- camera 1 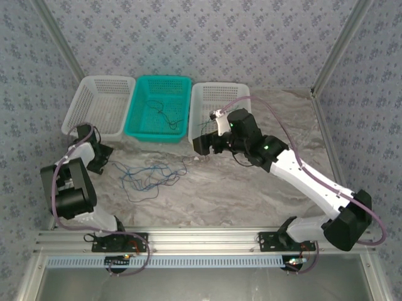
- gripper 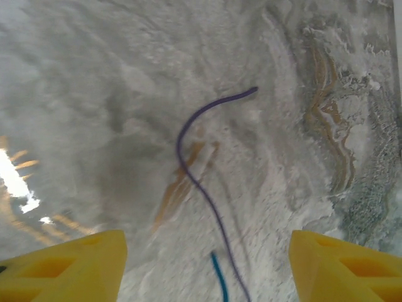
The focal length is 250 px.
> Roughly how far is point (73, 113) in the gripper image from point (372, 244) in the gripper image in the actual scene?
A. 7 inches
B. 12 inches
A.
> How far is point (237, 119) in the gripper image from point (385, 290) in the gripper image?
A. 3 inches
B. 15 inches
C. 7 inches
A.
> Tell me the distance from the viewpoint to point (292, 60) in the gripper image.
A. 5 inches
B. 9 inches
A.
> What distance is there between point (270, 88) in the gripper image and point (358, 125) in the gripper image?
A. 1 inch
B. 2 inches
B.
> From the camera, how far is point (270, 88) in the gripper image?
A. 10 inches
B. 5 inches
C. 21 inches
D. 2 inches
B.
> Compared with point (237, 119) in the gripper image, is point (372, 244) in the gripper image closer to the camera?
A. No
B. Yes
A.
